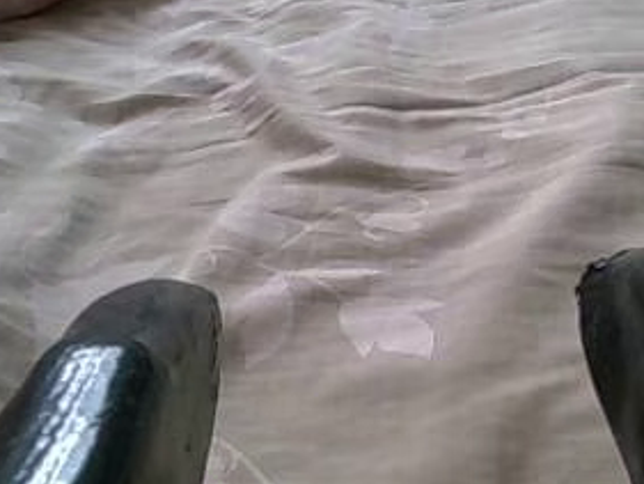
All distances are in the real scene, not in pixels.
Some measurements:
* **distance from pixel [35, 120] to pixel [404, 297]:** 21.5 centimetres
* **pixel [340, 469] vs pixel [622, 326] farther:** pixel [340, 469]
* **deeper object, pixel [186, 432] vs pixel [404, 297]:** pixel [404, 297]
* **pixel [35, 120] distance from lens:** 43.0 centimetres
